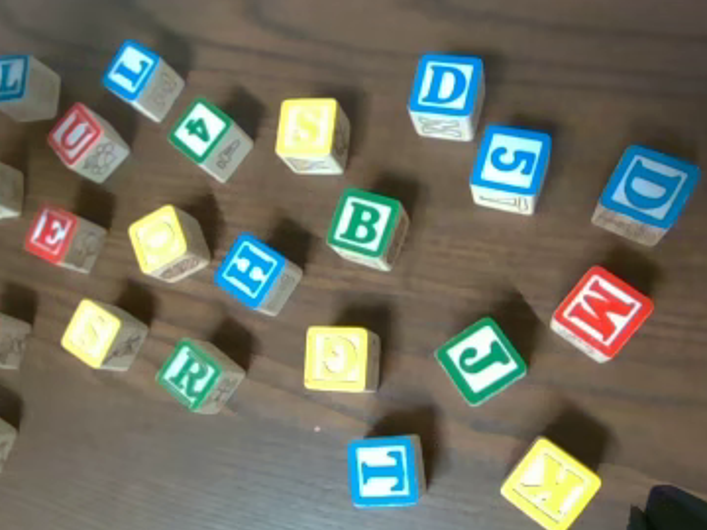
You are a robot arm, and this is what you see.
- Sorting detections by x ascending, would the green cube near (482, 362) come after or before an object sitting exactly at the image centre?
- After.
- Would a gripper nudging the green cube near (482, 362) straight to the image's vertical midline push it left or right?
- Left.
